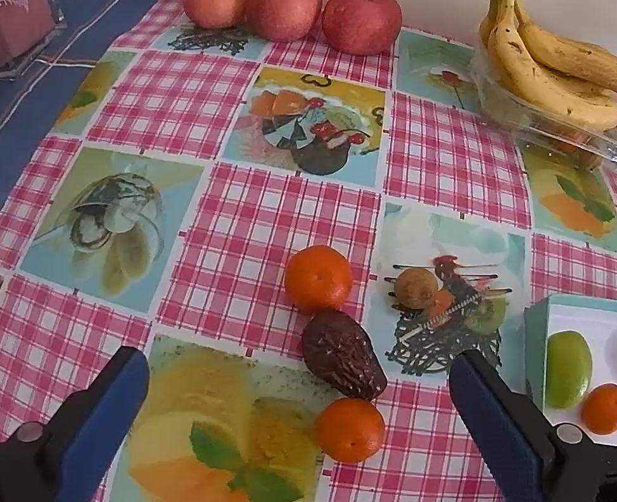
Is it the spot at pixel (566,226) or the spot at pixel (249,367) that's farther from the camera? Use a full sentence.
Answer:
Between the spot at pixel (566,226) and the spot at pixel (249,367), the object deeper in the scene is the spot at pixel (566,226).
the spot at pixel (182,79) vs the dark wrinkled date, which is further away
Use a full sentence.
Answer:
Of the spot at pixel (182,79) and the dark wrinkled date, the camera is farther from the spot at pixel (182,79).
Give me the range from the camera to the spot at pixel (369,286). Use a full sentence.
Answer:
Seen from the camera, the spot at pixel (369,286) lies at a depth of 0.246 m.
